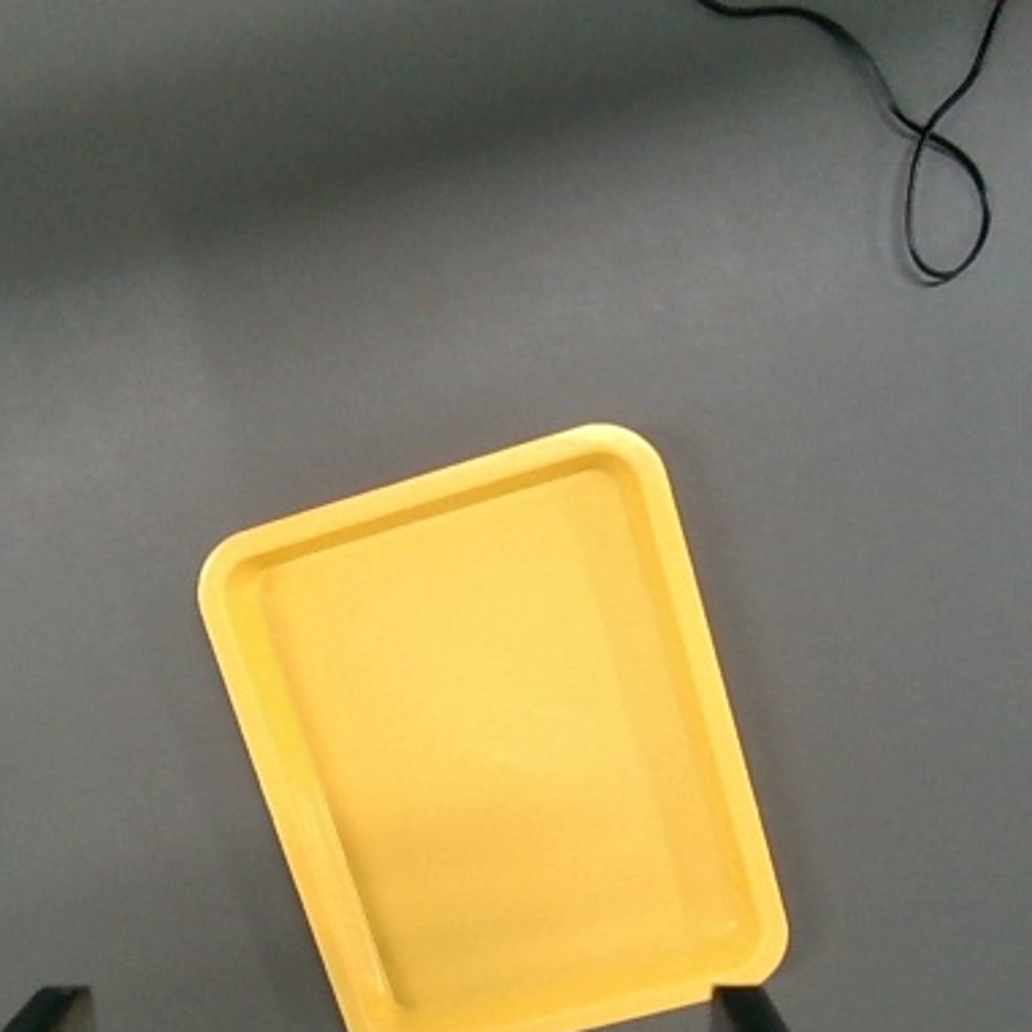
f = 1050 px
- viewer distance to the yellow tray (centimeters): 61
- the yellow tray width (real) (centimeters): 26
